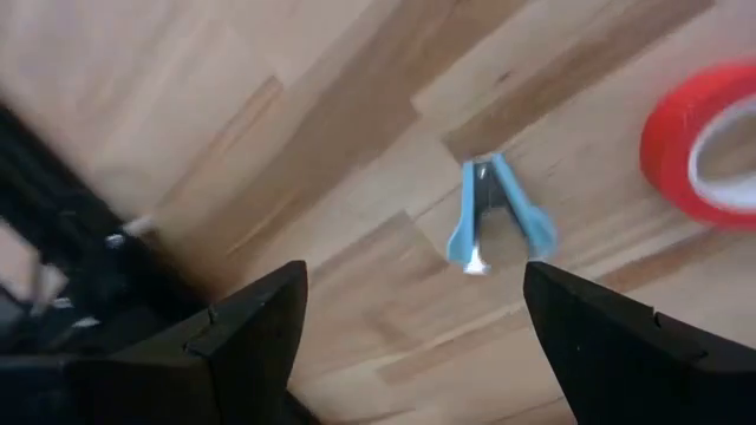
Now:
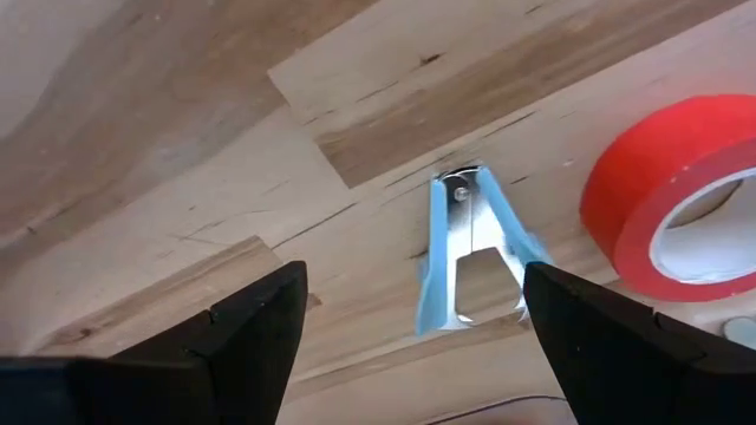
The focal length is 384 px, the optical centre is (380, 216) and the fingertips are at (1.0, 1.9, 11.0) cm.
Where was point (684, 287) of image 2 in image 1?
[735, 217]
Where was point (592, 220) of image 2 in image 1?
[644, 168]
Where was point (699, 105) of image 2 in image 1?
[706, 72]
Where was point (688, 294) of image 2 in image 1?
[740, 224]
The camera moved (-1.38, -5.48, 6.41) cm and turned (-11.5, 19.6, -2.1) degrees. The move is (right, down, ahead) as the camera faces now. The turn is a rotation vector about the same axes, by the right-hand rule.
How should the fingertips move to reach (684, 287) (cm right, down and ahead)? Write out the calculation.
Same point in image 1: (735, 217)
Lens distortion: small
Without the rotation = (735, 217) rotated by (11.5, -19.6, 2.1) degrees = (548, 155)
Disparity in x = 548 − 684 = -136 px
Pixels from centre = 548 − 380 = 168 px
Depth = (focal length × move right − pixels from centre × move ahead) ÷ disparity = (384 × (-1.38) − 168 × 6.41) ÷ (-136) = (-529.92 − 1076.88) ÷ (-136) = -1606.8 ÷ (-136) = 11.8 cm
Right of the camera ≈ 9.5 cm
Down from the camera ≈ 2.2 cm
Offset = (right, down, depth) − fingertips = (9.5, 2.2, 11.8) − (1.0, 1.9, 11.0) = (8.5, 0.3, 0.8) cm
Between the fingers? no
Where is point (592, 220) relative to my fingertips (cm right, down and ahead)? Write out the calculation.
Same point in image 1: (644, 168)
Lens distortion: small
Without the rotation = (644, 168) rotated by (11.5, -19.6, 2.1) degrees = (491, 106)
Disparity in y = 106 − 220 = -114 px
Pixels from centre = 106 − 216 = -110 px
Depth = (focal length × move down − pixels from centre × move ahead) ÷ disparity = (384 × (-5.48) − (-110) × 6.41) ÷ (-114) = (-2104.32 − (-705.1)) ÷ (-114) = -1399.22 ÷ (-114) = 12.3 cm
Right of the camera = (x − centre x) × depth ÷ focal length = (592 − 380) × 12.3 ÷ 384 = 6.8 cm
Down from the camera = (y − centre y) × depth ÷ focal length = (220 − 216) × 12.3 ÷ 384 = 0.1 cm
Offset = (right, down, depth) − fingertips = (6.8, 0.1, 12.3) − (1.0, 1.9, 11.0) = (5.8, -1.8, 1.3) cm
Between the fingers? no
